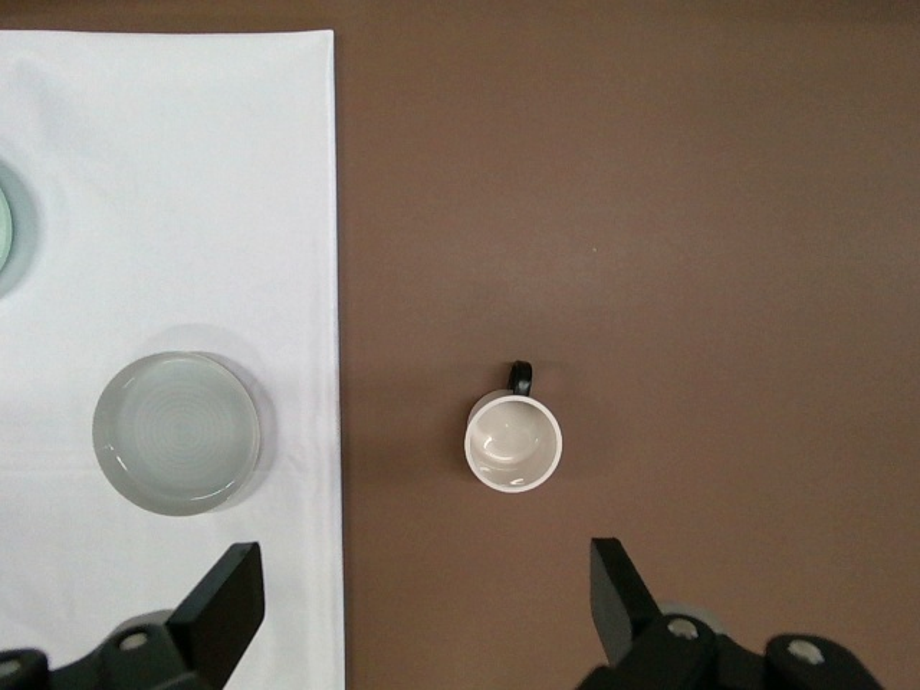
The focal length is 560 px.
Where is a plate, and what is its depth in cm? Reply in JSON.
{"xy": [174, 420], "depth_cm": 61.8}
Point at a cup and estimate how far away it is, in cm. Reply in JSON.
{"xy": [512, 444], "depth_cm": 62.1}
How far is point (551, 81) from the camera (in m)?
0.597
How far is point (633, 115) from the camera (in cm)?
59.9
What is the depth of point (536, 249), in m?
0.610
